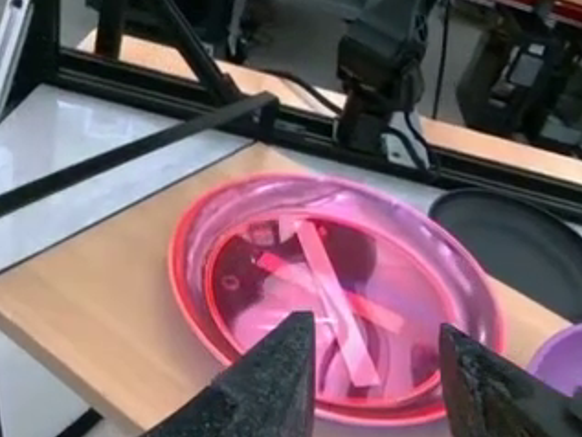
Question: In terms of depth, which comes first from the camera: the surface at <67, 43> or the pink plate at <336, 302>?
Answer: The pink plate at <336, 302> is the nearer one.

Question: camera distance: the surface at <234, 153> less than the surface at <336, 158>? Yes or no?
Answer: yes

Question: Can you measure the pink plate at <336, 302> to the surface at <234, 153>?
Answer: 128 millimetres

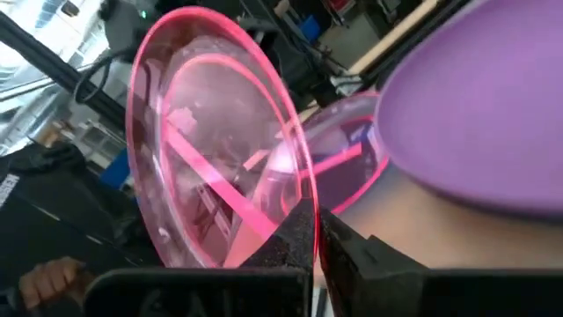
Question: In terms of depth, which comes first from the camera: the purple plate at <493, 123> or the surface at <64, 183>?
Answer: The purple plate at <493, 123> is the nearer one.

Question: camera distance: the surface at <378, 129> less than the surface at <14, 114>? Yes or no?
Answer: yes

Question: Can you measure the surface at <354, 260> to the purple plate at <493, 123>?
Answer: 141 millimetres

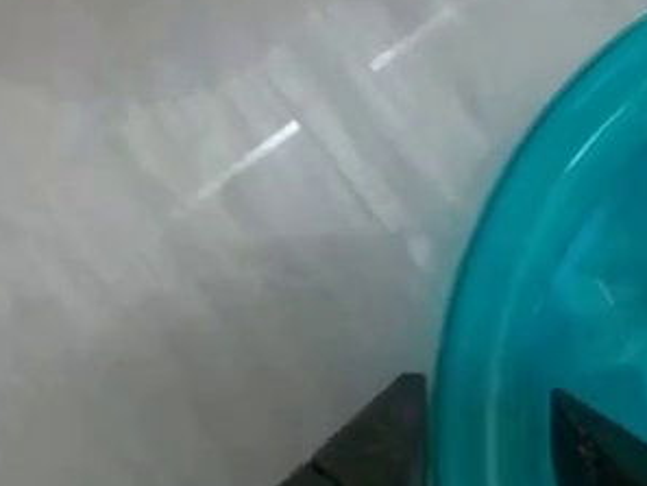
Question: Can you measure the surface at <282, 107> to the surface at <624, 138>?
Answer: 54 millimetres

